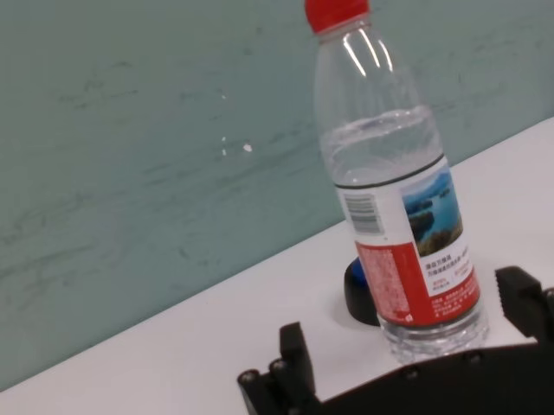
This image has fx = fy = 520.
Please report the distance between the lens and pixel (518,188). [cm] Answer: 54.2 centimeters
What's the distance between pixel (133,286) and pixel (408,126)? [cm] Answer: 36.1 centimeters
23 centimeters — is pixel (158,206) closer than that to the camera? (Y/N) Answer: N
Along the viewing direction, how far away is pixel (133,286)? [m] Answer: 0.533 meters
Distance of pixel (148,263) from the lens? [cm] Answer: 53.5 centimeters
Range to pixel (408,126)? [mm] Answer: 270 millimeters
